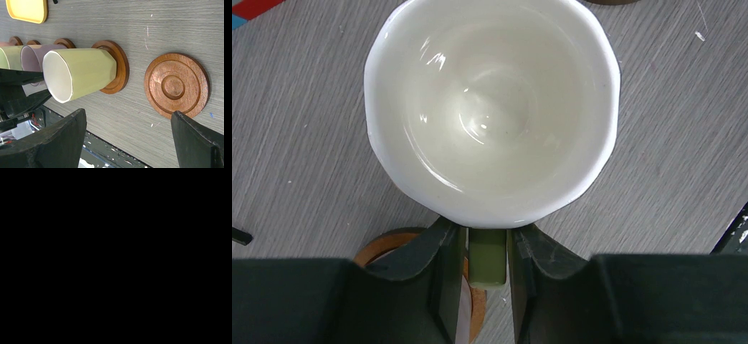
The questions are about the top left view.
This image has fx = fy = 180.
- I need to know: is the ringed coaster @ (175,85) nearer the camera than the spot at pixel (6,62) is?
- Yep
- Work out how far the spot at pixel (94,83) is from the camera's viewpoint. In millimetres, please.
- 317 millimetres
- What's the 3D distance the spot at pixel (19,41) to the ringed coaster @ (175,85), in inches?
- 22.1 inches
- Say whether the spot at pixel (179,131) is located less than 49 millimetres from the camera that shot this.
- Nope
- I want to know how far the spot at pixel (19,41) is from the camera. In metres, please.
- 0.645 metres
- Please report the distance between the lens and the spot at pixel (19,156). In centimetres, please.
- 6.5 centimetres
